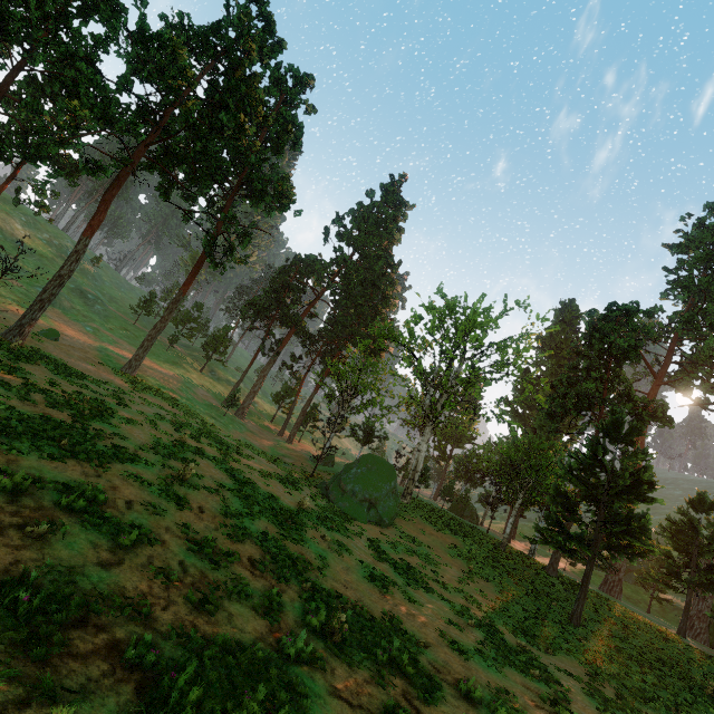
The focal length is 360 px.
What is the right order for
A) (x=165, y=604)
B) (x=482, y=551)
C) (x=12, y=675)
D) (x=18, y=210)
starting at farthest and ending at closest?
(x=18, y=210) → (x=482, y=551) → (x=165, y=604) → (x=12, y=675)

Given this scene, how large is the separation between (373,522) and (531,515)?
6004 cm

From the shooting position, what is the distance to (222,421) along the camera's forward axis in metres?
40.2

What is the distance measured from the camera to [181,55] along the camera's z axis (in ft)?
78.7

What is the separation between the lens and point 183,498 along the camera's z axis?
13484 mm

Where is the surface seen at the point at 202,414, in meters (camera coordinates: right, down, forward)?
(-16.07, 5.97, 37.12)

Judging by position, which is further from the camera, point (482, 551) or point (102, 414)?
point (482, 551)

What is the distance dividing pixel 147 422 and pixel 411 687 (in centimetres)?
1893

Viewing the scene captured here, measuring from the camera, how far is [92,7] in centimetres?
2486

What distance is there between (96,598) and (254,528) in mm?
8159

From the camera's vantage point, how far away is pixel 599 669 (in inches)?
719

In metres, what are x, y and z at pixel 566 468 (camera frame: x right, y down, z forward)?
(14.98, 7.95, 25.56)

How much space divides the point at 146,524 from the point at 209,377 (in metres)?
50.3

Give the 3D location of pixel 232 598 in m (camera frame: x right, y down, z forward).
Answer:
(-3.23, 6.28, 9.28)

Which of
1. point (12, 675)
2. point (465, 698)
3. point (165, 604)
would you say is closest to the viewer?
point (12, 675)

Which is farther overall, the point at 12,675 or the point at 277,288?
the point at 277,288

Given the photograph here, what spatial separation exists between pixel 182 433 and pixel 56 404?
25.3 ft

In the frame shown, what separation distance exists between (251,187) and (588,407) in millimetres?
35974

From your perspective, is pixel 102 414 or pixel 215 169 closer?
pixel 102 414

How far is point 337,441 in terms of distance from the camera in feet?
260

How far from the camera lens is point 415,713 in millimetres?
8602

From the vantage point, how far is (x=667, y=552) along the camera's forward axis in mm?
30078

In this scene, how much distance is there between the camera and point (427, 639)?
1311cm
